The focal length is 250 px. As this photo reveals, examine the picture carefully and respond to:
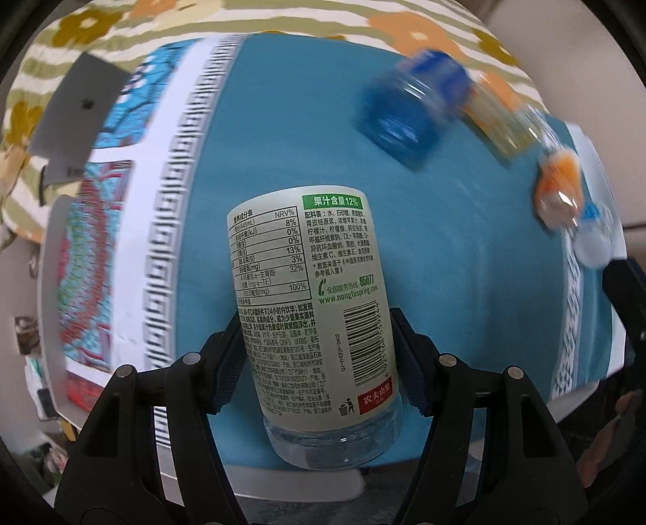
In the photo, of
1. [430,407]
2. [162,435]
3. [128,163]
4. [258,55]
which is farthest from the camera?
[258,55]

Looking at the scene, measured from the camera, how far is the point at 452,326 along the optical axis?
0.536 ft

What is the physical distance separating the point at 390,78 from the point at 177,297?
20.1cm

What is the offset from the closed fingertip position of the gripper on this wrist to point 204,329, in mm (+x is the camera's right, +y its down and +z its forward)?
(-78, 19, 17)

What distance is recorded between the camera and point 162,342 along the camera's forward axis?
0.465 feet

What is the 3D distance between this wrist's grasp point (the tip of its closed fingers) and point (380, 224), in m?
0.077

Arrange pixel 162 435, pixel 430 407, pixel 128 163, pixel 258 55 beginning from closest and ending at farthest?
pixel 430 407 < pixel 162 435 < pixel 128 163 < pixel 258 55

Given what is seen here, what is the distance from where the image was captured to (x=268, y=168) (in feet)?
0.551

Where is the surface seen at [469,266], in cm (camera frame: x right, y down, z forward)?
(11.7, 1.4, 17.2)

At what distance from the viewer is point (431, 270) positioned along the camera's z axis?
0.168 meters

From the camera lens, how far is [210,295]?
0.151m

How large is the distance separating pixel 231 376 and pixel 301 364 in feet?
0.100

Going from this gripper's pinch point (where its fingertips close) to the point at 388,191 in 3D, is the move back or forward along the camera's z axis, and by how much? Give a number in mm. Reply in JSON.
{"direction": "forward", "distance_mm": 43}

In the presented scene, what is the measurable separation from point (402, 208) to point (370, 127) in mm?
66

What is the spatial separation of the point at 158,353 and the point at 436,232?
0.224 m

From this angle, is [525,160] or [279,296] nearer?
[279,296]

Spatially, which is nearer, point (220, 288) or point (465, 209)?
point (220, 288)

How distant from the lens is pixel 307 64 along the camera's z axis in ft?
0.616

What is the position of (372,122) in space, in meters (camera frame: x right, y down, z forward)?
(0.038, -0.093, 0.164)

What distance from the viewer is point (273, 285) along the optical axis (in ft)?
0.244

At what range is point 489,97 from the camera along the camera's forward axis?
0.491 feet

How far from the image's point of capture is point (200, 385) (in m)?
0.066

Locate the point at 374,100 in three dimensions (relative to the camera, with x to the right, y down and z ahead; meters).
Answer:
(0.036, -0.100, 0.144)

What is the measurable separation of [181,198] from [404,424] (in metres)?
0.237

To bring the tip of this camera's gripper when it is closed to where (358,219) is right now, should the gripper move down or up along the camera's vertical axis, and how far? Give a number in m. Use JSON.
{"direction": "up", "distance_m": 0.045}

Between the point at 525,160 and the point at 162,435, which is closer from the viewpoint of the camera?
the point at 162,435

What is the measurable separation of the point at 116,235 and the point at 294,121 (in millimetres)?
169
